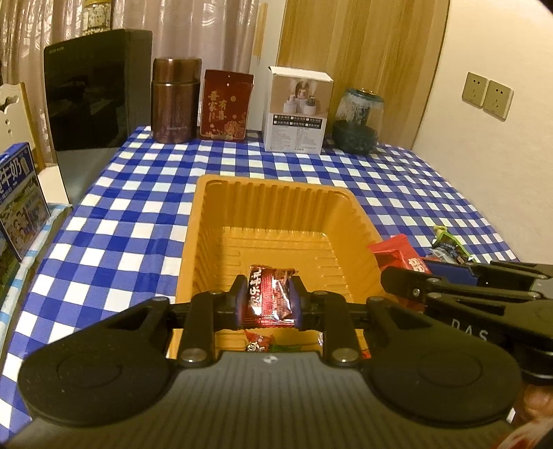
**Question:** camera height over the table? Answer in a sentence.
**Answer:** It's 8.9 in up.

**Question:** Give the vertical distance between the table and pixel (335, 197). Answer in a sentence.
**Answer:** It's 1.8 in up.

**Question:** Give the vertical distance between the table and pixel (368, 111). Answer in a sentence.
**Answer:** Its height is 4.9 in.

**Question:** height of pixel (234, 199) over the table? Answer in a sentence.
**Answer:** It's 1.4 in up.

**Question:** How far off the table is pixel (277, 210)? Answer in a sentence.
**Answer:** Its height is 0.9 in.

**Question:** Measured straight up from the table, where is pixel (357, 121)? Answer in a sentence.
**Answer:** Its height is 3.6 in.

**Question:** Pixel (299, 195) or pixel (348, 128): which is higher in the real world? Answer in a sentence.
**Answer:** Pixel (348, 128) is higher.

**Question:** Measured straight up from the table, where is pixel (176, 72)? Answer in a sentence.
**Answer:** It's 6.5 in up.

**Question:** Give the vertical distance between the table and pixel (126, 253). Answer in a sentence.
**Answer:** Its height is 0.0 in.

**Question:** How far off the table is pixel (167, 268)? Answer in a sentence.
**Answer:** Its height is 0.0 in.

